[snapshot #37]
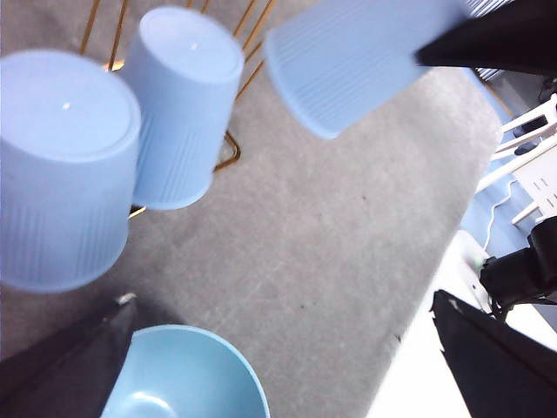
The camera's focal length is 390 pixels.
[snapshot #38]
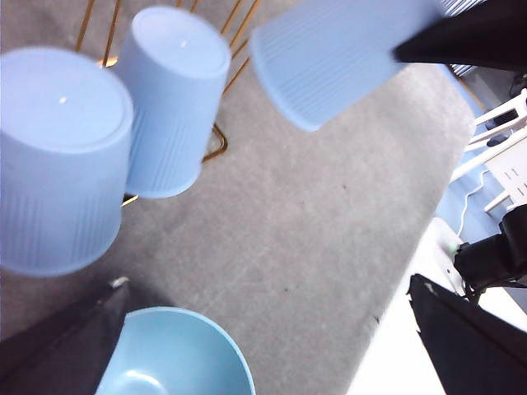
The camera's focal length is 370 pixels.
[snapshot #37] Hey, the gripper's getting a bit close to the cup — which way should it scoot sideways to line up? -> left
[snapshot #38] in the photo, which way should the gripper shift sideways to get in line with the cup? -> left
